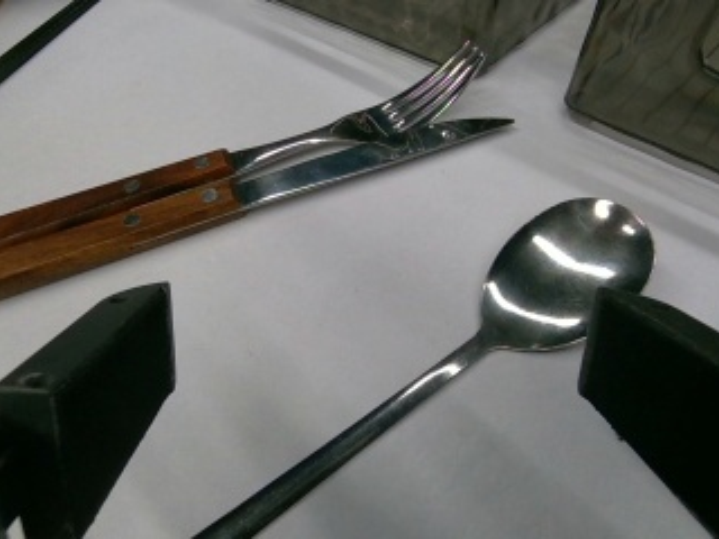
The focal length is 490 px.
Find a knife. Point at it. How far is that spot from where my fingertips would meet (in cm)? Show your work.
Where the fingertips would meet: at (365, 307), depth ≈ 11.2 cm
Knife: at (14, 268), depth ≈ 15.7 cm
Ahead = object depth − fingertip depth = 15.7 − 11.2 = 4.5 cm
Right of the fingertips ≈ -11.0 cm
Down from the fingertips ≈ -0.9 cm
Total distance = √(ahead² + right² + down²) = √(4.5² + (-11.0)² + (-0.9)²) = 11.9 cm
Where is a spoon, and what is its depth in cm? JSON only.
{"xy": [580, 250], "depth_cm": 13.0}
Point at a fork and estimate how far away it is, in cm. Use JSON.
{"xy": [371, 124], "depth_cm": 19.0}
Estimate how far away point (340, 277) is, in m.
0.15
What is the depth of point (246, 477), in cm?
12.1
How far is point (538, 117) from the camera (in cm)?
18.9
